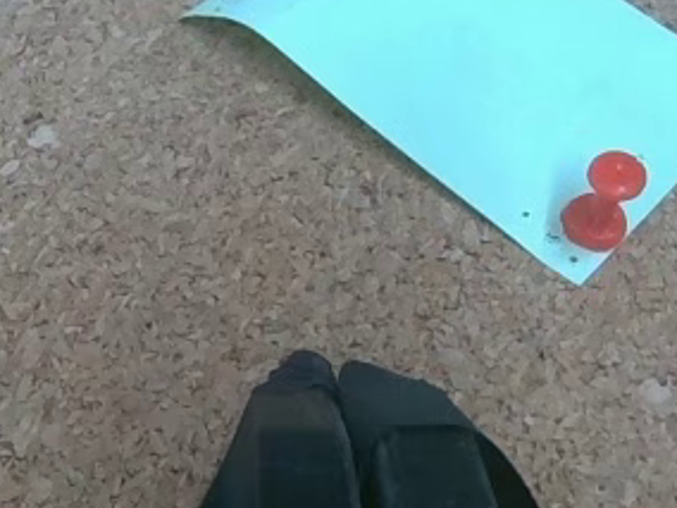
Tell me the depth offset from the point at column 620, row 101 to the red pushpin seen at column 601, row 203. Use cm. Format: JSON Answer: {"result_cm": -2.0}
